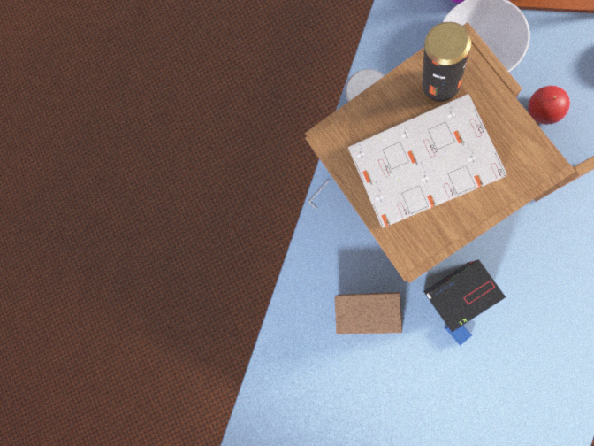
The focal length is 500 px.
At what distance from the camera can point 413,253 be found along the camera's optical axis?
690 mm

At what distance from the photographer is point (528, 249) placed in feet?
2.901

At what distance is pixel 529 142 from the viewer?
2.199 feet

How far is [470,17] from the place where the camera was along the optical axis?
3.045 ft

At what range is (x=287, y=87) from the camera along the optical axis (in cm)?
178.2

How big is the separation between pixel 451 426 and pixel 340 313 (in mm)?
284

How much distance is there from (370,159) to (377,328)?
0.318 meters

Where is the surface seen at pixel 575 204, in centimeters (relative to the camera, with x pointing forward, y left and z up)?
(87.4, -49.9, 3.2)

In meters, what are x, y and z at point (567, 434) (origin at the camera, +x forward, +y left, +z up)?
(0.839, -0.465, -0.362)

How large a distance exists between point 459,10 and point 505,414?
732 mm

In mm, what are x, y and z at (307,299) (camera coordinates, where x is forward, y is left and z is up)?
(965, -21, -147)

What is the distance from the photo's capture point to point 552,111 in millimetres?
845

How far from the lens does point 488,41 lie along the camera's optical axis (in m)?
0.935

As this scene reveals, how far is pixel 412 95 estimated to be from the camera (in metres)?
0.714

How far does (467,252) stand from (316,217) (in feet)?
0.951

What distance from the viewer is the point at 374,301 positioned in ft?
2.849
